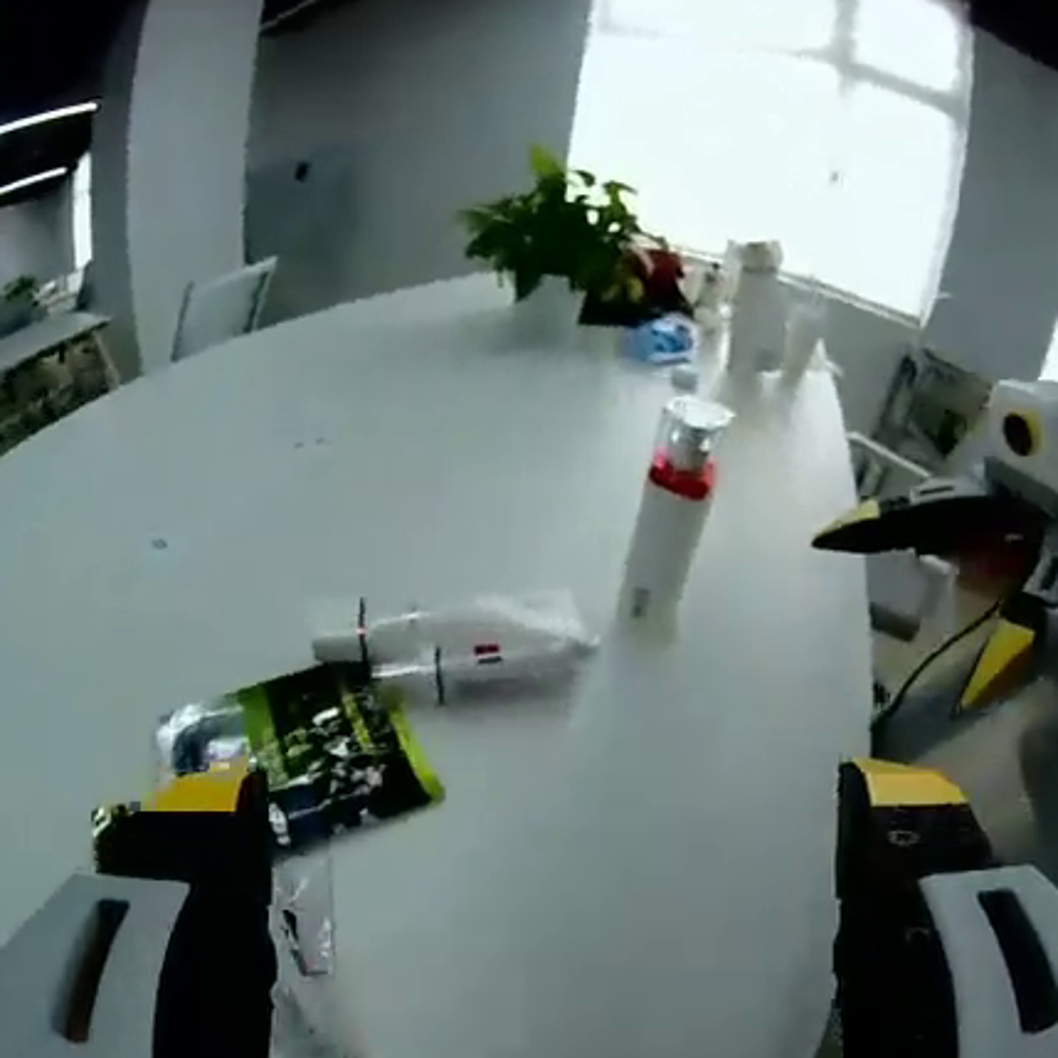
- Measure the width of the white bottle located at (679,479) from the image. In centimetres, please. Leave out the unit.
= 4.0
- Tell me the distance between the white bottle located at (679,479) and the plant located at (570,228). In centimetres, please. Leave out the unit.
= 77.5
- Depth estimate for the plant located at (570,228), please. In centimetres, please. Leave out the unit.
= 83.4
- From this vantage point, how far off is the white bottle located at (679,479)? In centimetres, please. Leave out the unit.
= 29.1
